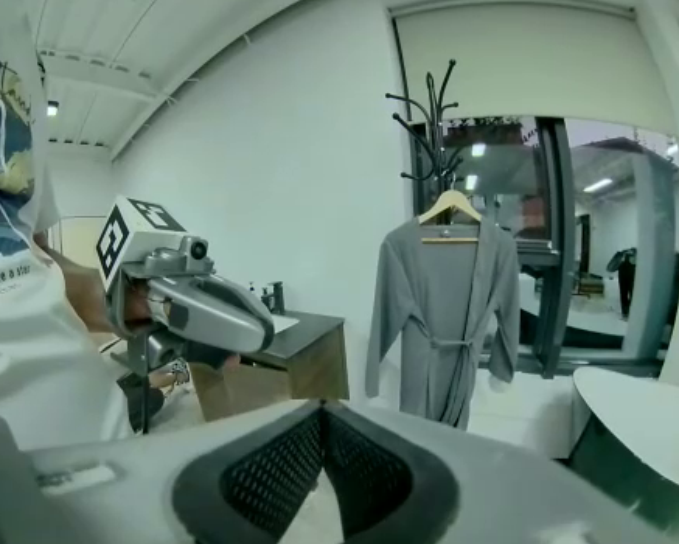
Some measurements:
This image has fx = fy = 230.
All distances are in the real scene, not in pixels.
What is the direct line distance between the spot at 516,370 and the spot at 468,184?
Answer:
approx 100 cm
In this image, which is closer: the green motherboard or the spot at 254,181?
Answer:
I can't see the green motherboard here.
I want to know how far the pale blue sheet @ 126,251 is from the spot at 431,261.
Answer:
This photo doesn't show any pale blue sheet.
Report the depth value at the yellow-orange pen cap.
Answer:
This photo doesn't show any yellow-orange pen cap.
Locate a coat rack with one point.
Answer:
431,118
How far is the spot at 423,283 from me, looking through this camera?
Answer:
It's about 70 cm away.
